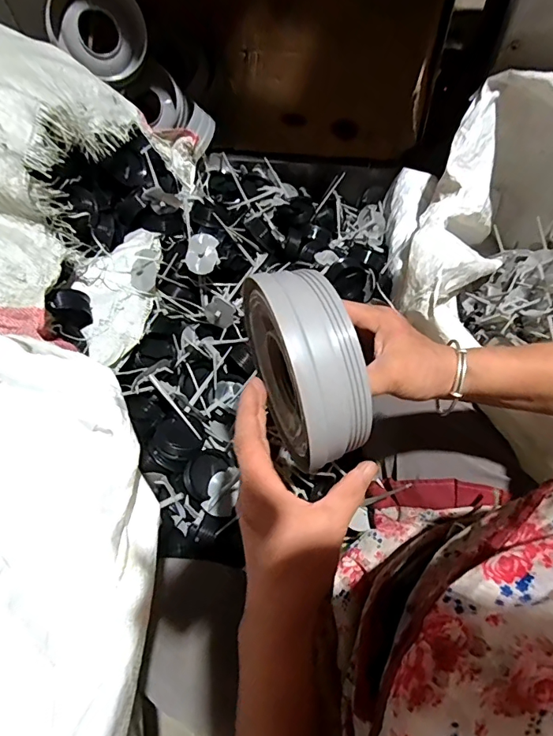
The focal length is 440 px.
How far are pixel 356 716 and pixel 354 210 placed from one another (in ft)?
3.018

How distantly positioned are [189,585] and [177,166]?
672 mm

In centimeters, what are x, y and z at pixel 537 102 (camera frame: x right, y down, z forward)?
(43.4, -44.1, 72.5)

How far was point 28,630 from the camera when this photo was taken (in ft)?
1.036

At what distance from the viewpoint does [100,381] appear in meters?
0.369

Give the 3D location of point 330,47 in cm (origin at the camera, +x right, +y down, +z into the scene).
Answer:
(11.7, -69.1, 95.8)

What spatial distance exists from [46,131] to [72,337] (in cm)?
25.4

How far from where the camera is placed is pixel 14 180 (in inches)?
21.36

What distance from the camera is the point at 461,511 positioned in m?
0.472

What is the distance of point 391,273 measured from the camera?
794 mm

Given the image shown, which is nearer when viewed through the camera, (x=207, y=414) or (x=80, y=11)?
(x=207, y=414)

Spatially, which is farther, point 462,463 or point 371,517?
point 371,517

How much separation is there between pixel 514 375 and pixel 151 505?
306mm

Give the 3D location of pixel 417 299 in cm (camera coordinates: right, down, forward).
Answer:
(18.6, -9.0, 57.7)

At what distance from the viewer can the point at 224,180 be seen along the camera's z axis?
88.2 centimetres

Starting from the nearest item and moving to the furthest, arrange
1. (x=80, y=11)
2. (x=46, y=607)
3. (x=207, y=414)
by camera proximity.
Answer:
(x=46, y=607), (x=207, y=414), (x=80, y=11)

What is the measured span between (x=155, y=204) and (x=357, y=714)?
0.718 metres

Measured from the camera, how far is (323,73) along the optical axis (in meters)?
1.004

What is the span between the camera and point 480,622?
0.238 meters

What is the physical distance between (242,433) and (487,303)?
2.140 feet

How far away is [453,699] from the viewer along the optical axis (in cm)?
21.9

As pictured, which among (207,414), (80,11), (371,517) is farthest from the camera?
(80,11)
